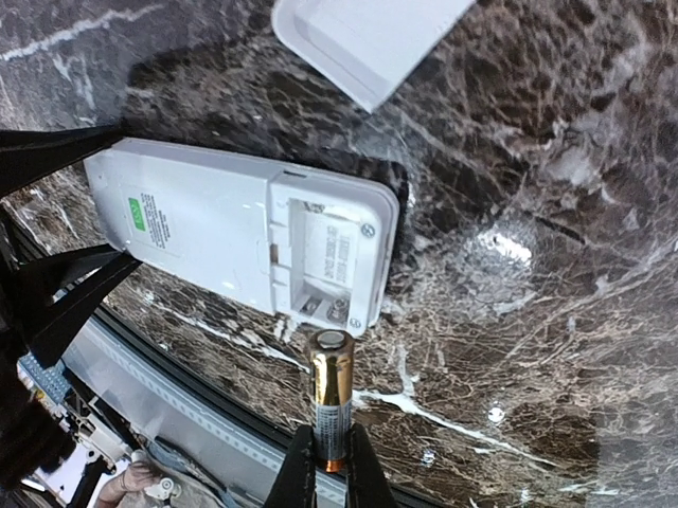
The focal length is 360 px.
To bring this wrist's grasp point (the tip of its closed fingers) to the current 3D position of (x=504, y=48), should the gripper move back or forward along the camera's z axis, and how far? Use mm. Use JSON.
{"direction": "back", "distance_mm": 24}

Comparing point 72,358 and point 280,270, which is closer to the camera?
point 280,270

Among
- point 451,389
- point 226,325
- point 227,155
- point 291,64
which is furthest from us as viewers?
point 226,325

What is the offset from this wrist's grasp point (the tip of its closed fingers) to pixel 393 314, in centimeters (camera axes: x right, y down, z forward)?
(2.4, -2.9, 4.1)

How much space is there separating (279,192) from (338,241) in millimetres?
23

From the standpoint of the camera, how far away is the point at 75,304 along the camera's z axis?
5.43 inches

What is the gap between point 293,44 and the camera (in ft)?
0.262

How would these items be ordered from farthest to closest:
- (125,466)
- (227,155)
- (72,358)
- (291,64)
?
(125,466), (72,358), (227,155), (291,64)

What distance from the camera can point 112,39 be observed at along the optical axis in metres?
0.111

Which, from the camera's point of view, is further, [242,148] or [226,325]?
[226,325]

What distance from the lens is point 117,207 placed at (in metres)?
0.143

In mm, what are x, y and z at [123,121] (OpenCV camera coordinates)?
(-91, -59, 135)

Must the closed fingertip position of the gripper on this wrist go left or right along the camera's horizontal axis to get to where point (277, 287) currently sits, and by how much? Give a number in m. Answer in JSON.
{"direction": "left", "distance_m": 0.018}

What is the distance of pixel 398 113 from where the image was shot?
0.298ft

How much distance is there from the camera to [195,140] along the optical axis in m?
0.125

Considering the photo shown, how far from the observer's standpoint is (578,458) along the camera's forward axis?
0.457 ft

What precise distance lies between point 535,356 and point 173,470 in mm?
940

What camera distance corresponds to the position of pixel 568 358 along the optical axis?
0.362 ft

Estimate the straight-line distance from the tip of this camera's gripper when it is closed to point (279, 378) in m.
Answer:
0.114

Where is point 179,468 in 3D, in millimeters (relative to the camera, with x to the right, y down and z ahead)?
(-361, 516, 723)

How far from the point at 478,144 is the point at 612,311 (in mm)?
72

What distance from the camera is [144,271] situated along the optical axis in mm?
200

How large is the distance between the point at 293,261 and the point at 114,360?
1.162 feet

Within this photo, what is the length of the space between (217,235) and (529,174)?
0.101 m

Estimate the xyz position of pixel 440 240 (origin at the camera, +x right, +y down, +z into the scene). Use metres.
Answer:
(0.034, -0.004, 0.108)

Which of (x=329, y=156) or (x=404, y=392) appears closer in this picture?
(x=329, y=156)

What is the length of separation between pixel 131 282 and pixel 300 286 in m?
0.152
